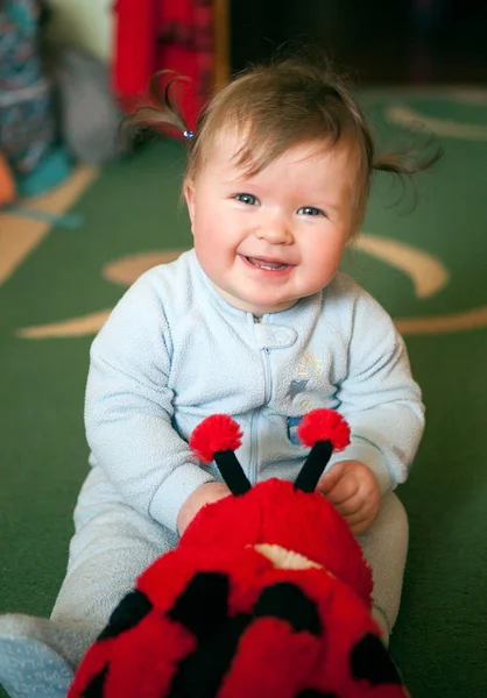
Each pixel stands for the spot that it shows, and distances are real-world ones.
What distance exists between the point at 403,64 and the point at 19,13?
1481 millimetres

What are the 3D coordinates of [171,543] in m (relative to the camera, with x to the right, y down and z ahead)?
(-0.07, 0.18, 0.81)

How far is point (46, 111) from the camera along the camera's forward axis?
2094 mm

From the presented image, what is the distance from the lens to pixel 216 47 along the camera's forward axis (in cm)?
221

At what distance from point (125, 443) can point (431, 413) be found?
0.53 metres

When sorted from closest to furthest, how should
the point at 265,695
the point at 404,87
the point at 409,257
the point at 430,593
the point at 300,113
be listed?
1. the point at 265,695
2. the point at 300,113
3. the point at 430,593
4. the point at 409,257
5. the point at 404,87

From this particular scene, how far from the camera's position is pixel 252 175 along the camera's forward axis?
28.9 inches

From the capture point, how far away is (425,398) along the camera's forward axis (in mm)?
1214

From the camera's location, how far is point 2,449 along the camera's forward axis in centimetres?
109

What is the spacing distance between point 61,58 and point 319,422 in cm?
180

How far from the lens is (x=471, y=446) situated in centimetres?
112

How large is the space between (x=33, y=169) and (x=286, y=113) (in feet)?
4.70

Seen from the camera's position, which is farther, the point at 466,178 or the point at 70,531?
the point at 466,178

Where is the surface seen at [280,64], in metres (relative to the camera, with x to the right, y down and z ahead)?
(0.03, -0.26, 0.82)

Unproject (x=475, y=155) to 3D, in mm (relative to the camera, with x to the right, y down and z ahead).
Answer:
(559, -466, 2123)

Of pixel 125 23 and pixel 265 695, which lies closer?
pixel 265 695

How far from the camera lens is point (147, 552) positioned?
2.56 feet

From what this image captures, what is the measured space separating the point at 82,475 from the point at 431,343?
57 centimetres

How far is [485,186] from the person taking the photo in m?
1.95

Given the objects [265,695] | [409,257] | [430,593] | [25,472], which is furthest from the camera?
[409,257]

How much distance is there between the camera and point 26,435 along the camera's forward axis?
3.67 ft

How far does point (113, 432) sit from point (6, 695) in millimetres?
237

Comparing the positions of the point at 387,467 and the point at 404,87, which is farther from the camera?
the point at 404,87
